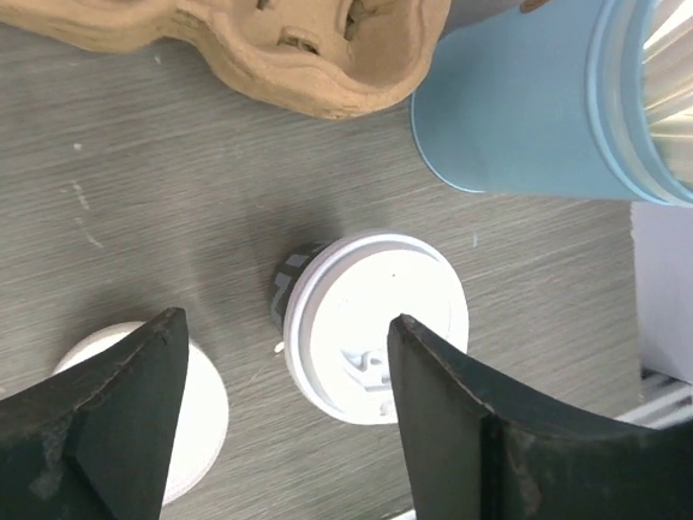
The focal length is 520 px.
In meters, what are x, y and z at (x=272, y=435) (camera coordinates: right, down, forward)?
(-0.048, 0.113, 0.330)

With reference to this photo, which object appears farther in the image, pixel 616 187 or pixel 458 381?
pixel 616 187

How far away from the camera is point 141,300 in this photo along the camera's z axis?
284mm

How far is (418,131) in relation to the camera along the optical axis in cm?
33.0

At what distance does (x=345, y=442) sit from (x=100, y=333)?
0.183m

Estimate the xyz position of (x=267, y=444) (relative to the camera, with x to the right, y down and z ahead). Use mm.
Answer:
(-51, 119, 330)

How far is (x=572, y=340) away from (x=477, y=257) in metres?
0.116

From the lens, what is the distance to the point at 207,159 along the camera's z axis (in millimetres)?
287

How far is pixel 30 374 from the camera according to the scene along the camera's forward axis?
267mm

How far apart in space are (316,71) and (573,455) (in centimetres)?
19.6

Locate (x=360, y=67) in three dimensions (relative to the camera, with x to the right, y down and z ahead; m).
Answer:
(0.006, -0.094, 0.257)

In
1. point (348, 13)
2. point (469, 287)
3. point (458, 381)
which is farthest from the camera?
point (469, 287)

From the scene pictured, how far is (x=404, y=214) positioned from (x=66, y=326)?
21.4cm

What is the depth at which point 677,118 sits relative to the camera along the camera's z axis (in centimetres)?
18.9

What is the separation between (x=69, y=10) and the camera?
18.0 cm

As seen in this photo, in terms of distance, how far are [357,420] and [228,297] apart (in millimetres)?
114

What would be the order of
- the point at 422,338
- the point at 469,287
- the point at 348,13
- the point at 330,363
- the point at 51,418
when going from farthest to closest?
the point at 469,287, the point at 348,13, the point at 330,363, the point at 422,338, the point at 51,418

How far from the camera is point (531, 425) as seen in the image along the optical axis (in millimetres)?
73

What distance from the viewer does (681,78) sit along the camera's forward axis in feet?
0.595

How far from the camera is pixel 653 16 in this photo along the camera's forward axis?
18.9 cm

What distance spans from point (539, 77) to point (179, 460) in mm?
251

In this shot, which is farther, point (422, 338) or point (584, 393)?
point (584, 393)

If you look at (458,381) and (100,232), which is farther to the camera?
(100,232)
